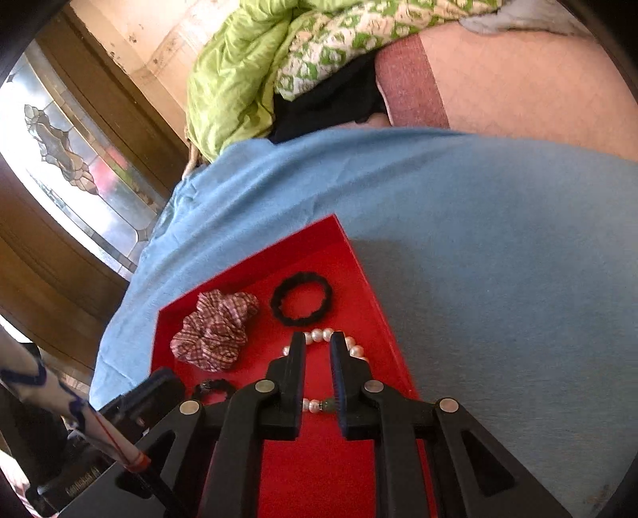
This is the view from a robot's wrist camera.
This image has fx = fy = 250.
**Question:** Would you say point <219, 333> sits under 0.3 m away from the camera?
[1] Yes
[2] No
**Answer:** [1] Yes

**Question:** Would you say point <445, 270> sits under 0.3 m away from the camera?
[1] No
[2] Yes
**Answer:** [2] Yes

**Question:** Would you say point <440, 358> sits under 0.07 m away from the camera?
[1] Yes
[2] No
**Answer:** [2] No

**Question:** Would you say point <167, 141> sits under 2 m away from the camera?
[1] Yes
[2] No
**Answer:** [1] Yes

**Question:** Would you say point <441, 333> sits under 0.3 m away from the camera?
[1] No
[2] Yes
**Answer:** [2] Yes

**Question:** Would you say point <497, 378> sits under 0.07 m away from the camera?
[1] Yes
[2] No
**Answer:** [2] No

